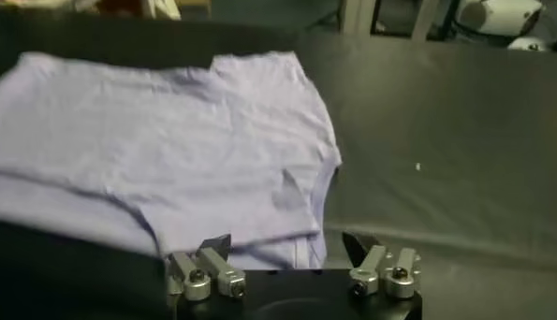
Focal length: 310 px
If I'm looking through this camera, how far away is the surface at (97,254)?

Depth: 12.3 in.

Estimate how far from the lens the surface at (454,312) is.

Roughly 10.5 in.

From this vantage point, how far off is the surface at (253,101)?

Looks like 18.8 in.

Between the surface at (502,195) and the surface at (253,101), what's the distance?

Straight line: 13.7 in.

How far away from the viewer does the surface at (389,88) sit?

20.2 in, roughly.

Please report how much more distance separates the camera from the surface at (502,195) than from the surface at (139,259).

1.9 in more distance.

